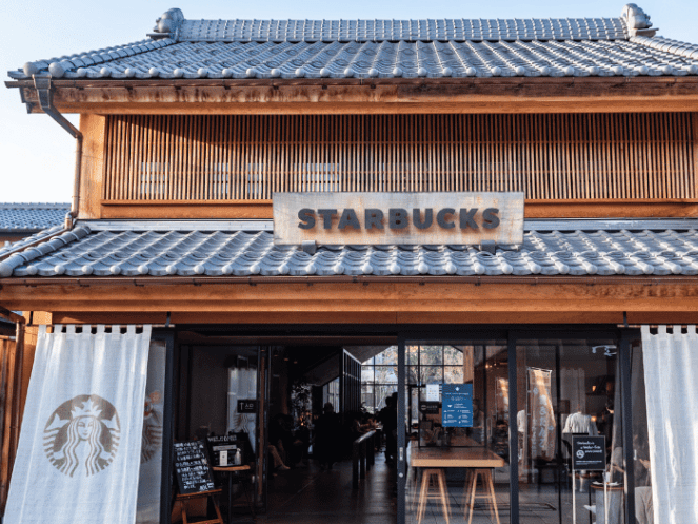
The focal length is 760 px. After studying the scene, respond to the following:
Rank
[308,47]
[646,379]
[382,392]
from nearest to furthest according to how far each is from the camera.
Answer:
[646,379] < [308,47] < [382,392]

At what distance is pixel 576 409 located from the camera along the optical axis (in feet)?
26.2

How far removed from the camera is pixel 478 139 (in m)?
9.43

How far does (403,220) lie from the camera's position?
8481 millimetres

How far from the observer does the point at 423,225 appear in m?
8.45

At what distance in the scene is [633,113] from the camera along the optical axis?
9.31m

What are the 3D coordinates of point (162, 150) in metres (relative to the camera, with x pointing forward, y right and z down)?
(9.66, -2.32, -1.40)

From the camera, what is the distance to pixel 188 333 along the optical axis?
373 inches

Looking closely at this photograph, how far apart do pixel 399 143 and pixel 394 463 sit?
8.79 m

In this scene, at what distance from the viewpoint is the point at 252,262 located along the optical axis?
25.0 feet

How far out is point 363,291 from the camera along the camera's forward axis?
751cm

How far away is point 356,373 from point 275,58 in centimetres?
1567

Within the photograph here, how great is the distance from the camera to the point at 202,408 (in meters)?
11.3

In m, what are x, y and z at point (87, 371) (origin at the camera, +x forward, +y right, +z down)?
(7.94, -2.66, 1.12)

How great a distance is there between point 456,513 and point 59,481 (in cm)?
408

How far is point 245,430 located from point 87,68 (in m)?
6.00

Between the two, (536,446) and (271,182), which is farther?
(271,182)

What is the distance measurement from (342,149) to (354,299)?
2610 millimetres

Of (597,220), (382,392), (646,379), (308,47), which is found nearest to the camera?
(646,379)

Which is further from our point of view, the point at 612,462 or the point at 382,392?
the point at 382,392

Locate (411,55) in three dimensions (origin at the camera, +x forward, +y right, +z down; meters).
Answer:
(10.93, 0.90, -2.98)

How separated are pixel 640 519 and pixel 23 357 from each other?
22.9 feet

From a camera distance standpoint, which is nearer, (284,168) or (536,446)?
(536,446)
